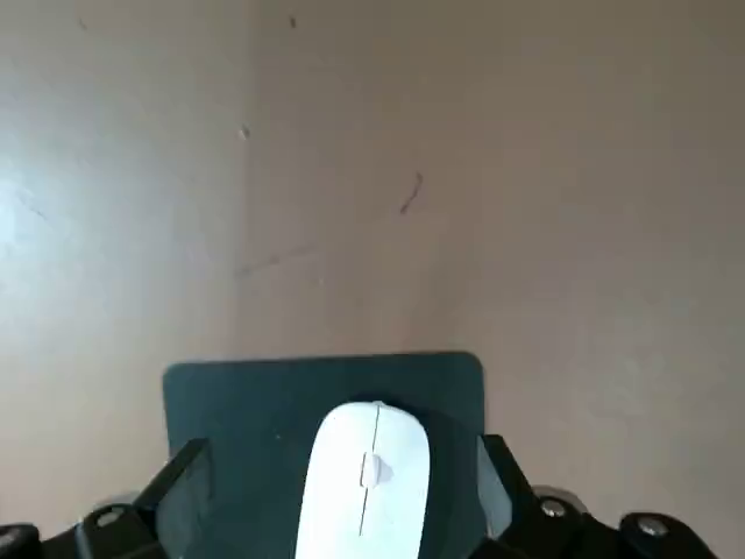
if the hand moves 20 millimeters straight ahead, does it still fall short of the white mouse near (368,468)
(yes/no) yes
